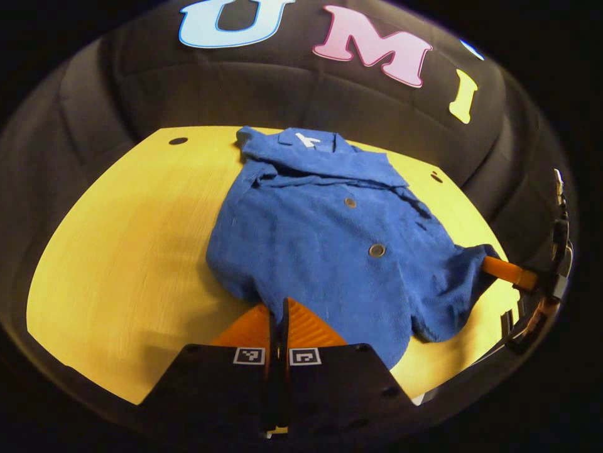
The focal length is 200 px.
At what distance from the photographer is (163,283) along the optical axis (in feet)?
0.55

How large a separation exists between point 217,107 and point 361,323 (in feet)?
2.35

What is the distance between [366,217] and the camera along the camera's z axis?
297 millimetres

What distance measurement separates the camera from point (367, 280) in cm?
22.0

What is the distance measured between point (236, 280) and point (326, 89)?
626mm

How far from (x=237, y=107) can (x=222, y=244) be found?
554mm

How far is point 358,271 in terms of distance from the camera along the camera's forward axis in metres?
0.23

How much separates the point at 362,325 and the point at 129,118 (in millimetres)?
935

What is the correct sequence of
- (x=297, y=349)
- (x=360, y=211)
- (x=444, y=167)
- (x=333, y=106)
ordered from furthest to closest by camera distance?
(x=444, y=167) > (x=333, y=106) > (x=360, y=211) > (x=297, y=349)

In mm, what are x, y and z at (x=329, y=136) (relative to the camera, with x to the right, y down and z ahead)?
(92, -311, 559)

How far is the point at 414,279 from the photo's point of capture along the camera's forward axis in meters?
0.23

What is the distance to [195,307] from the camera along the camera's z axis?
0.528ft

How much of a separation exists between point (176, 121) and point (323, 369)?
0.79m

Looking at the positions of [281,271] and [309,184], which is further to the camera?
[309,184]

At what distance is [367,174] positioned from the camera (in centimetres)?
37.8

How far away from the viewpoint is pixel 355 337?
166 millimetres

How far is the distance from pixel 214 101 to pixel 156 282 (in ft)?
2.04

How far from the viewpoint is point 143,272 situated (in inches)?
6.59

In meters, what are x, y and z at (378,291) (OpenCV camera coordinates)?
(0.090, 0.083, 0.209)

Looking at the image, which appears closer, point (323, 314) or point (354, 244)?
point (323, 314)

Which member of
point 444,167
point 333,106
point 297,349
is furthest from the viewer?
point 444,167

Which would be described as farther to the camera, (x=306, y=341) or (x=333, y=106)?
(x=333, y=106)

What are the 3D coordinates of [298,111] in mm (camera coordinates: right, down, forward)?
(3, -415, 543)
